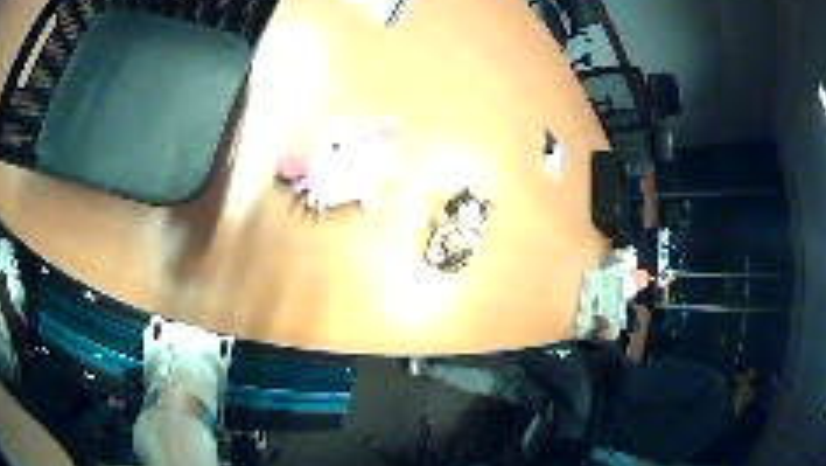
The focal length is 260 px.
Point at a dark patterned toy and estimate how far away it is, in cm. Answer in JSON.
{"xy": [456, 229], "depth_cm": 50.4}
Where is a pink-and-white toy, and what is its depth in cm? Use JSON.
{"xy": [334, 166], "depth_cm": 32.4}
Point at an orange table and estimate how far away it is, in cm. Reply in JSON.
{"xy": [351, 285], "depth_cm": 42.3}
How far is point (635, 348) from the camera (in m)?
2.39
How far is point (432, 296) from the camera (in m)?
0.53
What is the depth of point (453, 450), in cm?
159.4
